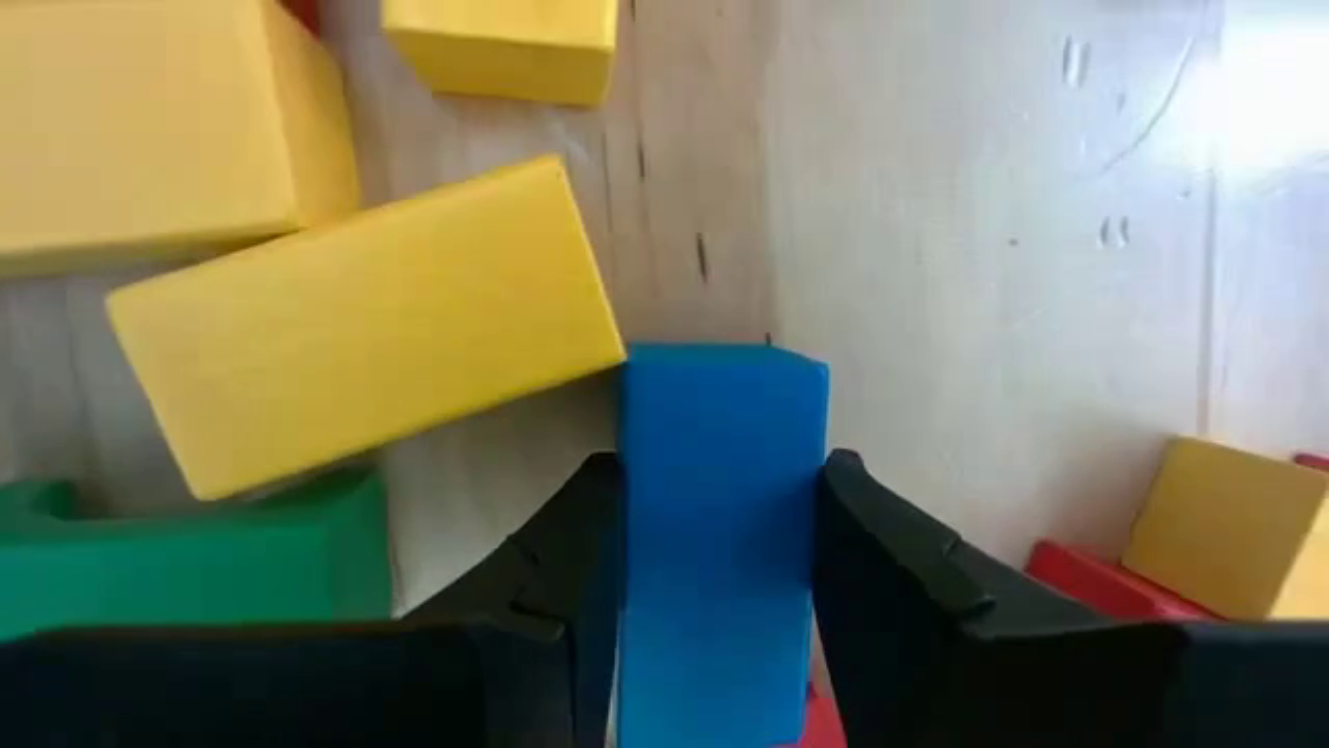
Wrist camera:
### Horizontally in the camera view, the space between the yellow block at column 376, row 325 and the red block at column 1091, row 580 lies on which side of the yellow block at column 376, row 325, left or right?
Right.

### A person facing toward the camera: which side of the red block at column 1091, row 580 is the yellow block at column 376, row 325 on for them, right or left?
Right.

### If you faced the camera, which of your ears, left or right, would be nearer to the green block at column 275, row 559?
Right.

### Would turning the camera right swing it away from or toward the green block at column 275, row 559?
Away from.

